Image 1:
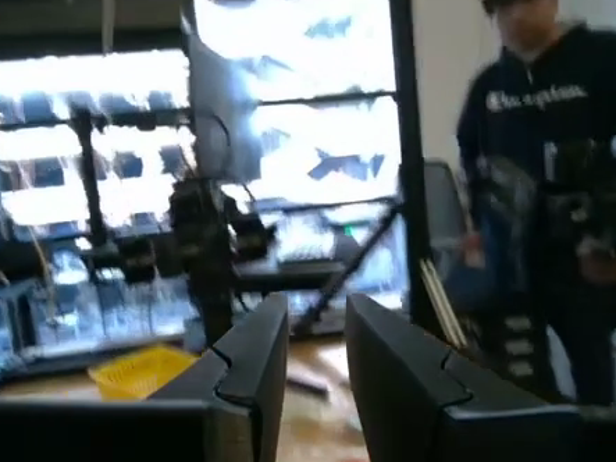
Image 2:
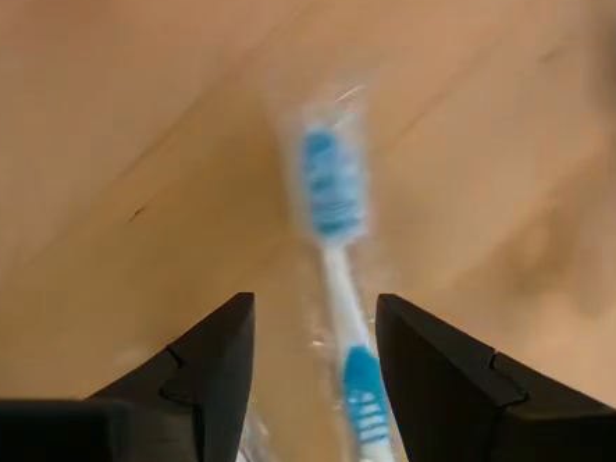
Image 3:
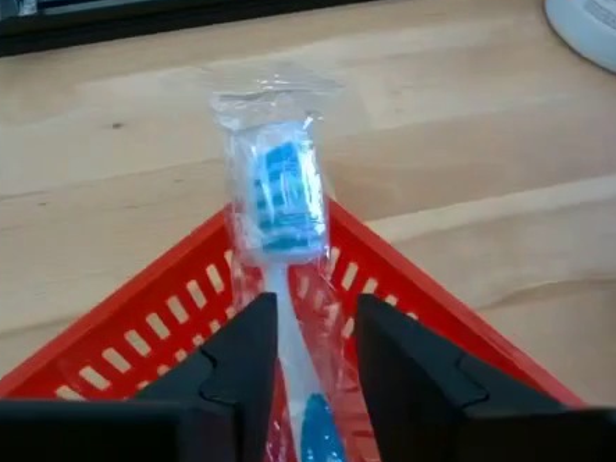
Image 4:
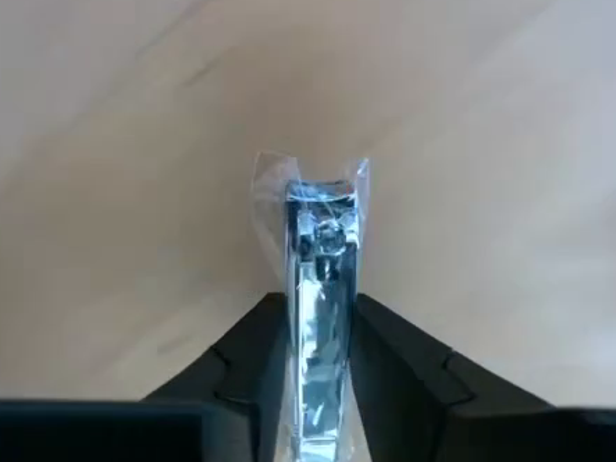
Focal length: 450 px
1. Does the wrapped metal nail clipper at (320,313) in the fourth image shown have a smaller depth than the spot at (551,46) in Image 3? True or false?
true
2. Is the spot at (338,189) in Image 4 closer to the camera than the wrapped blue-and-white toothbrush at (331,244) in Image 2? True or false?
true
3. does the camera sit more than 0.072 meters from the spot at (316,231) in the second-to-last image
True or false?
true
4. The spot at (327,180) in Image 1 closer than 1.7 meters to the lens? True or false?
false
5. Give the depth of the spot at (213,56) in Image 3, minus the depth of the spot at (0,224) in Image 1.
-2.64 meters
